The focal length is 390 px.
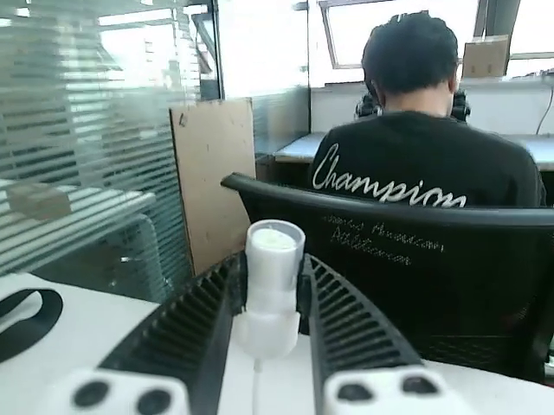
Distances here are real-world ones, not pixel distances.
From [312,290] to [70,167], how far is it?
0.987m

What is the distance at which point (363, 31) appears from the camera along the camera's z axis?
2481 millimetres

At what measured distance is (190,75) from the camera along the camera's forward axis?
1.339m

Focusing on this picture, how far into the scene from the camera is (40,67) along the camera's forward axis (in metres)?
0.849

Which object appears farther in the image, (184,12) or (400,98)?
(184,12)

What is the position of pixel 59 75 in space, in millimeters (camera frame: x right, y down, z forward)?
(-514, -302, 894)

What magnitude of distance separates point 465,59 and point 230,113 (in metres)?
1.522

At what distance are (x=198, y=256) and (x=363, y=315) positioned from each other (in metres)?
1.346

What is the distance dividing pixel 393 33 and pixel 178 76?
0.722 m

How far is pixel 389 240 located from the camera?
1.790 feet

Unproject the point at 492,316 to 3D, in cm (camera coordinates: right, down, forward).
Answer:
(31.2, 16.2, 58.6)

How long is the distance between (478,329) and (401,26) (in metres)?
0.641

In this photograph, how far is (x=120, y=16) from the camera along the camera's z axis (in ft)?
3.422

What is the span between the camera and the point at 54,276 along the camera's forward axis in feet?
3.072

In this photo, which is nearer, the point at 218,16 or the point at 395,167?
the point at 395,167

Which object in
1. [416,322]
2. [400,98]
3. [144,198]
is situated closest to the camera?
[416,322]

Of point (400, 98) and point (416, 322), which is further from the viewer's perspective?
point (400, 98)

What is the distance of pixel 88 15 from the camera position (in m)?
0.947

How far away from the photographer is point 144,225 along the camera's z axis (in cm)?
119.7

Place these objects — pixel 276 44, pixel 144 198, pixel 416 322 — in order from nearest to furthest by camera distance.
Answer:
pixel 416 322
pixel 144 198
pixel 276 44

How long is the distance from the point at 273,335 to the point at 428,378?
0.078 meters

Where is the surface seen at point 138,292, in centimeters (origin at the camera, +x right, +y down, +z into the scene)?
(-45.2, 26.3, 121.0)

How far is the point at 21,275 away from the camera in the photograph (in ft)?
2.403
